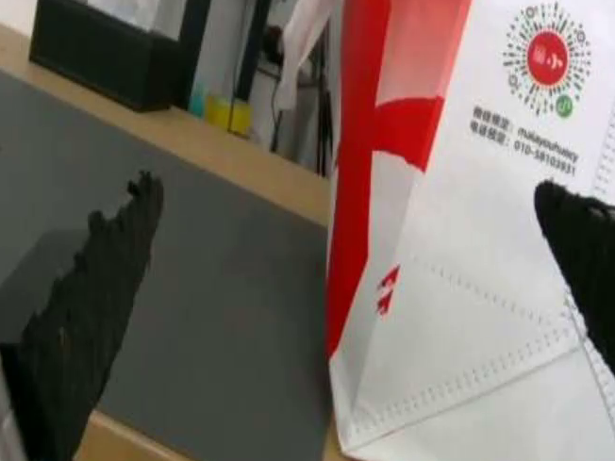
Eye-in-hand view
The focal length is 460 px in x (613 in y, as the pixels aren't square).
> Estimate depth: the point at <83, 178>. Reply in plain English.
The point at <83, 178> appears at a camera distance of 43.9 centimeters.
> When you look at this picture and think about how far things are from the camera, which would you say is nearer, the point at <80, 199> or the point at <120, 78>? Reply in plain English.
Comparing how far the point at <80, 199> and the point at <120, 78> are from the camera, the nearer is the point at <80, 199>.
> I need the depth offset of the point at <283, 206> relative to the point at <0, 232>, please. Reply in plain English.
The depth gap between the point at <0, 232> and the farther point at <283, 206> is 25.8 centimeters.
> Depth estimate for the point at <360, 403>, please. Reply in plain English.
The estimated depth of the point at <360, 403> from the camera is 27.0 centimeters.
